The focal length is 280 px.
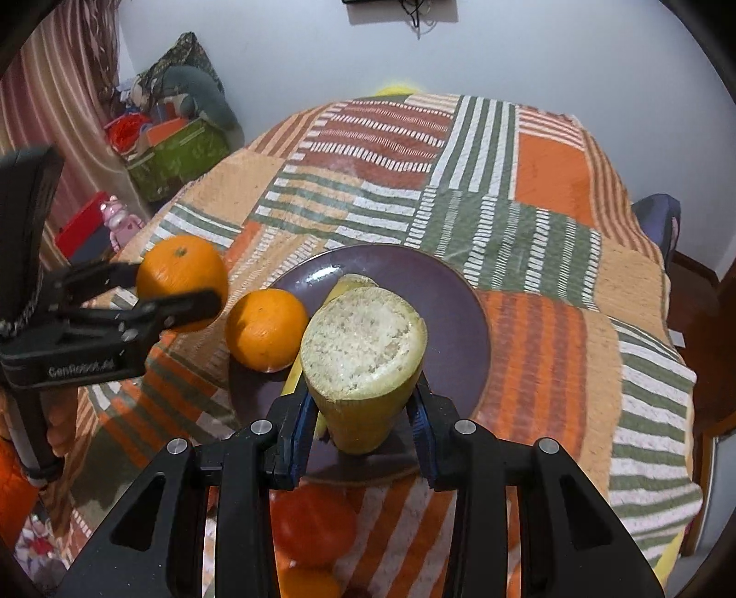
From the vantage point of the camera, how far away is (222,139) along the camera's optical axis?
4.045ft

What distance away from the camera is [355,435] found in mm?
104

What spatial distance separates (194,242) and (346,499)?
17.6cm

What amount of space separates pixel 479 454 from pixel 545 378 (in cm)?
13.8

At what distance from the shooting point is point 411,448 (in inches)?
5.72

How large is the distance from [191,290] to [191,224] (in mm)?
242

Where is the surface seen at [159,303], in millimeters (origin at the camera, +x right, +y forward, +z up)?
(-96, 112, 1)

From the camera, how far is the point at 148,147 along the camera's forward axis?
0.895 m

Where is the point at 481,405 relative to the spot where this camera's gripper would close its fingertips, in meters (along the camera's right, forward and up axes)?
(0.076, 0.030, -0.027)

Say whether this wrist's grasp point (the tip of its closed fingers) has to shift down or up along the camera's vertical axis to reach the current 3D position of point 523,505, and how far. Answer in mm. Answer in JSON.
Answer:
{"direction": "down", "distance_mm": 19}

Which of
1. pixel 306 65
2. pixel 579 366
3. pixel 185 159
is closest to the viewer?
pixel 579 366

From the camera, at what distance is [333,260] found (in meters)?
0.247

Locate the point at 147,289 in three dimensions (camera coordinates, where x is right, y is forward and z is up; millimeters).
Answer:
(-123, 131, 9)

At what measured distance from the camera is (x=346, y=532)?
0.108 metres

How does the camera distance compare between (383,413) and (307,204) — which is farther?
(307,204)

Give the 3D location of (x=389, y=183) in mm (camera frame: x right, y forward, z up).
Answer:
(38, 331, 151)

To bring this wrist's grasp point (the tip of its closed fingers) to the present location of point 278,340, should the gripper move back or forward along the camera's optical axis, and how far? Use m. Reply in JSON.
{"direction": "forward", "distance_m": 0.048}

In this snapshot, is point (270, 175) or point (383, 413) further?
point (270, 175)

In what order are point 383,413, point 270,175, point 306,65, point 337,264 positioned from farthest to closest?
point 306,65
point 270,175
point 337,264
point 383,413

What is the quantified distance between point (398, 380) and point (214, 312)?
12.0 centimetres

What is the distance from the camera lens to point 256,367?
0.181 meters

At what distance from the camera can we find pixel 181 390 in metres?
0.202

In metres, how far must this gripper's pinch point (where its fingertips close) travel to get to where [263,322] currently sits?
0.085

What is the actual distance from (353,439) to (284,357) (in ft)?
0.280

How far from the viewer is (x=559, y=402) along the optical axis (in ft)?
0.480

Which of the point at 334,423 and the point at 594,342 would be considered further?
the point at 594,342

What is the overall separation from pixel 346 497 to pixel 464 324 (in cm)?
13.3
